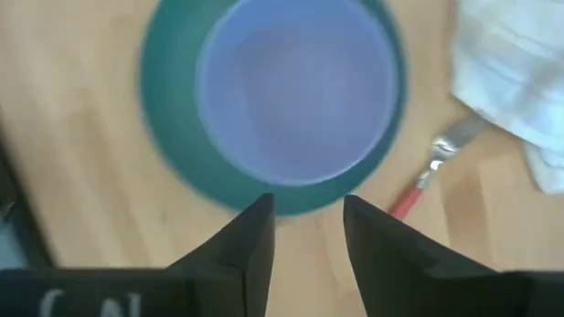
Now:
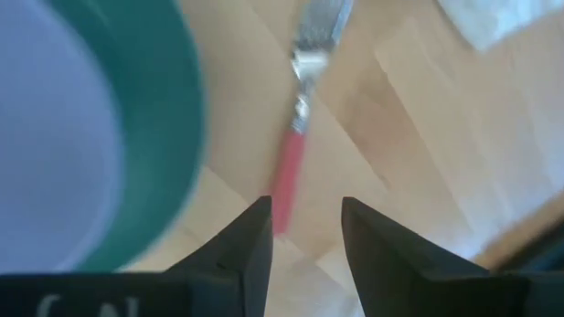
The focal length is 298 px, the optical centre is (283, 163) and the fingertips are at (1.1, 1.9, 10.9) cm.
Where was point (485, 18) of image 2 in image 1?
[553, 174]
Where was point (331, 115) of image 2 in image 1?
[439, 189]
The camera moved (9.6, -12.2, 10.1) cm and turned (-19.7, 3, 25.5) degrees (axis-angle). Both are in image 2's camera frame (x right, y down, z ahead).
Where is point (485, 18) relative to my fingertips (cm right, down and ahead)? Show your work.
Same point in image 1: (553, 174)
Lens distortion: small
With the camera's turn undone = (553, 174) rotated by (19.7, -3, -25.5) degrees = (510, -53)
Parallax in y = -53 - 18 = -71 px
Pixels from centre = -53 - 163 = -216 px
Depth = (focal length * move down - pixels from centre * move ahead) / parallax = (298 * (-12.2) - (-216) * 10.1) / (-71) = (-3635.6 - (-2181.6)) / (-71) = -1454 / (-71) = 20.5 cm
Right of the camera ~ 14.0 cm
Down from the camera ~ -10.1 cm
From the fingertips = (right, down, depth) - fingertips = (14.0, -10.1, 20.5) - (1.1, 1.9, 10.9) = (12.9, -12.0, 9.6) cm
Between the fingers? no
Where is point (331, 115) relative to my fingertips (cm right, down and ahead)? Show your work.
Same point in image 1: (439, 189)
Lens distortion: small
With the camera's turn undone = (439, 189) rotated by (19.7, -3, -25.5) degrees = (403, 18)
Parallax in y = 18 - 115 = -97 px
Pixels from centre = 18 - 163 = -145 px
Depth = (focal length * move down - pixels from centre * move ahead) / parallax = (298 * (-12.2) - (-145) * 10.1) / (-97) = (-3635.6 - (-1464.5)) / (-97) = -2171.1 / (-97) = 22.4 cm
Right of the camera = (x - centre x) * depth / focal length = (331 - 283) * 22.4 / 298 = 3.6 cm
Down from the camera = (y - centre y) * depth / focal length = (115 - 163) * 22.4 / 298 = -3.6 cm
From the fingertips = (right, down, depth) - fingertips = (3.6, -3.6, 22.4) - (1.1, 1.9, 10.9) = (2.5, -5.5, 11.5) cm
Between the fingers? no
